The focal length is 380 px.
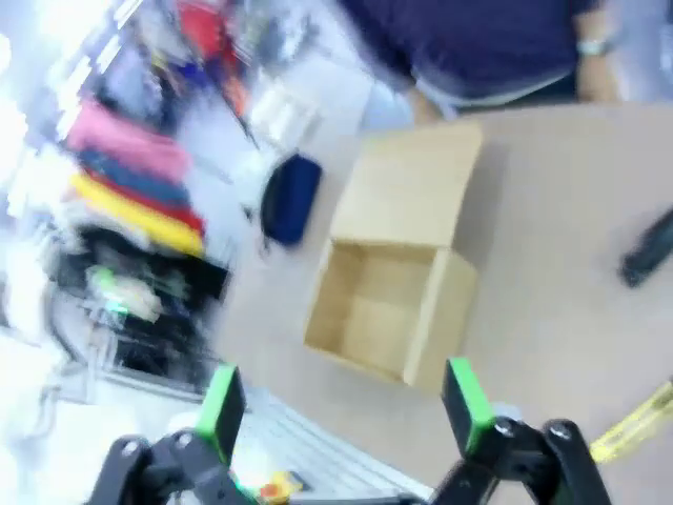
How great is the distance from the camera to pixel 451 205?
494mm

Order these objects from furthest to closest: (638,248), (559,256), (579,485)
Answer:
(559,256), (638,248), (579,485)

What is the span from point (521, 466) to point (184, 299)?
209.9cm

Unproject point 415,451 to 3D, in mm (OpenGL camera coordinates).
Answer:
(114, -276, -492)

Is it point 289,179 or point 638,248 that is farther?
point 289,179

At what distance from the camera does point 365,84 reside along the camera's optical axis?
2.546 meters

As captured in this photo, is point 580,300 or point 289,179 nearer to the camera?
point 580,300

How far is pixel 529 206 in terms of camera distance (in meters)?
0.493

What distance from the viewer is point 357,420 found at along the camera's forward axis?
1.926 feet

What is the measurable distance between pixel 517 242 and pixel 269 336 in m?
0.564

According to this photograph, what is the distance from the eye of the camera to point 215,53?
3.614 m

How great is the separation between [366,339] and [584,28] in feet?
2.140

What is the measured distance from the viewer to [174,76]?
3.907 meters

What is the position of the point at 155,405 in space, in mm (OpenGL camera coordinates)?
(-548, -439, -1002)

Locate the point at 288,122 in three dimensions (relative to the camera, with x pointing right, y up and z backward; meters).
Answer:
(-0.377, 1.079, -2.840)

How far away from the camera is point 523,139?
1.742 ft

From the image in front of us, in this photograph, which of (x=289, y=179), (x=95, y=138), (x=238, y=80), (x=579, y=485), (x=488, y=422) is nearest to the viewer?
(x=579, y=485)

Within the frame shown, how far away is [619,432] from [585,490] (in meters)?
0.378

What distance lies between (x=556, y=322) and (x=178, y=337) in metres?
2.204

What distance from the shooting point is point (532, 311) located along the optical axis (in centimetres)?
44.5

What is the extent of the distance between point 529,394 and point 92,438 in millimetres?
1024

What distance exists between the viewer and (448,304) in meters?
0.490

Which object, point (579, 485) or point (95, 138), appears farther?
point (95, 138)
